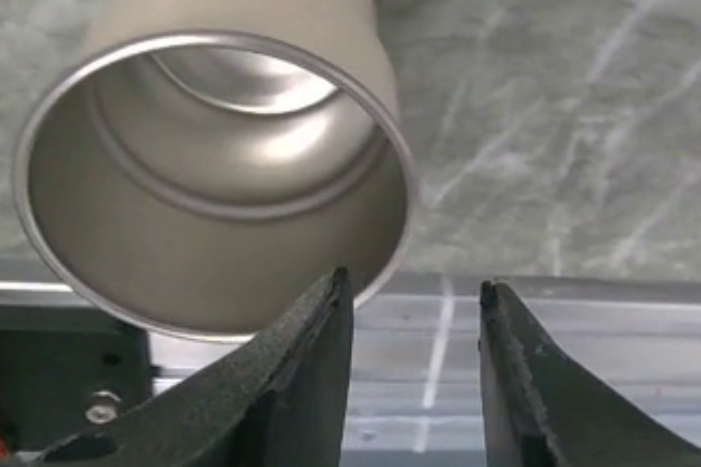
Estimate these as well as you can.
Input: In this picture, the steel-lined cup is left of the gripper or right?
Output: left
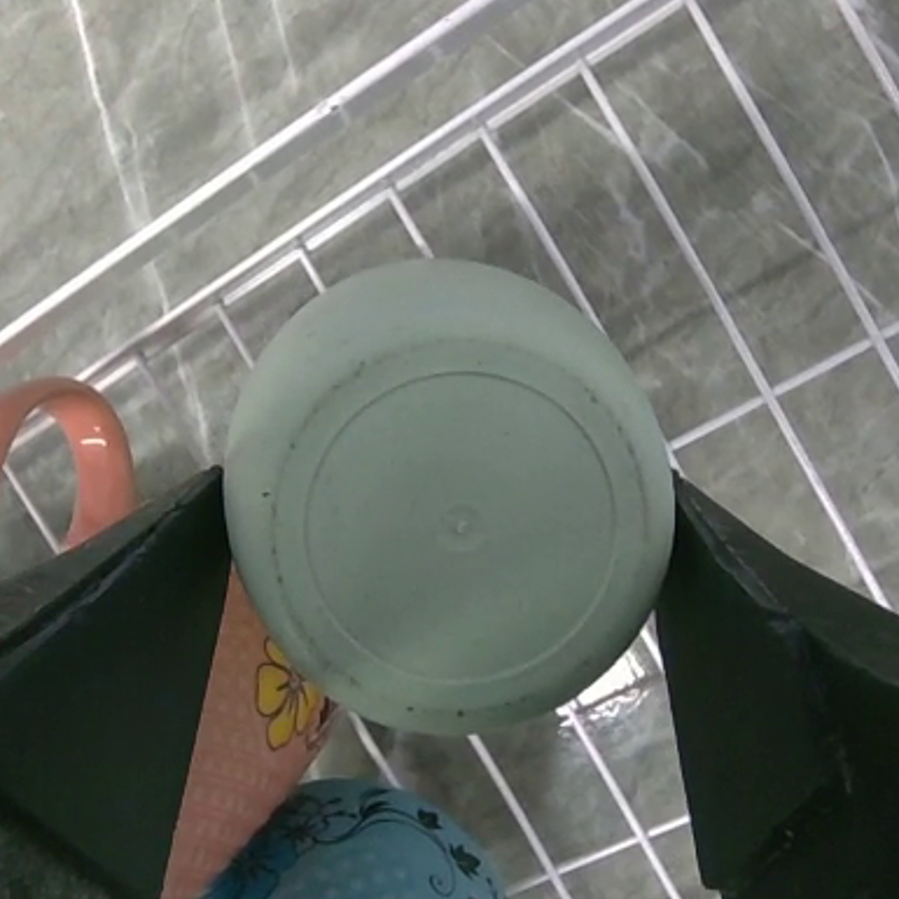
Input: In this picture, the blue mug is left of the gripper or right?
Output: left
